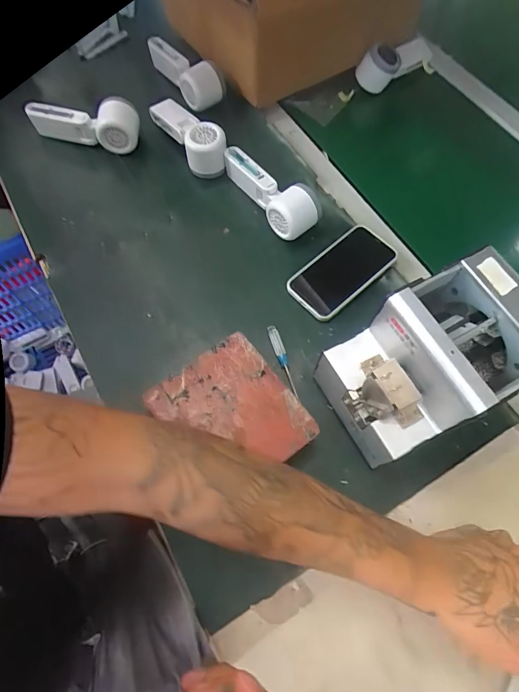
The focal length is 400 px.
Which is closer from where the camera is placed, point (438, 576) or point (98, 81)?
point (438, 576)

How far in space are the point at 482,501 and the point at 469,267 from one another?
24.9cm

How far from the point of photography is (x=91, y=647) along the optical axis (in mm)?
460

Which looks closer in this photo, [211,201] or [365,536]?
[365,536]

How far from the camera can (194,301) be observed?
20.62 inches

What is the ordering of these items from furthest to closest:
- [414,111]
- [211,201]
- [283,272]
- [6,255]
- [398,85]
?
[6,255] → [414,111] → [398,85] → [211,201] → [283,272]

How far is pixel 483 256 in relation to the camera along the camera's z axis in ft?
1.22

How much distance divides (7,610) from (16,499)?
0.29m

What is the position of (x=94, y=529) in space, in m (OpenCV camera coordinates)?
(-0.210, 0.234, 0.516)

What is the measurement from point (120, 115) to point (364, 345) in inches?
19.33

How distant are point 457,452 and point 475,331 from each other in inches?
6.09

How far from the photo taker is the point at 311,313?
507mm

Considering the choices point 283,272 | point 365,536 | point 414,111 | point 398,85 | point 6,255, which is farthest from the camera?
point 6,255

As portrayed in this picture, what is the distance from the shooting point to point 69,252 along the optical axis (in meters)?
0.54

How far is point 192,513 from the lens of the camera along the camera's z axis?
0.926 feet

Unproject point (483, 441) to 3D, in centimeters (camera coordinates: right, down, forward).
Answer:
(25.1, 10.7, 45.3)

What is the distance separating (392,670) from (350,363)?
0.28 metres

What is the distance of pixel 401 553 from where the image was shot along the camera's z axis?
1.004 ft

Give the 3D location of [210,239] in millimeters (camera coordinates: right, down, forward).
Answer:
(-68, -150, 569)

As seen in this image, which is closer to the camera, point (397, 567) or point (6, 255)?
point (397, 567)

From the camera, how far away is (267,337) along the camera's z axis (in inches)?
19.36

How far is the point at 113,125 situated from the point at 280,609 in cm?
65.1

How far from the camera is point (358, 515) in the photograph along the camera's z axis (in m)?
0.31
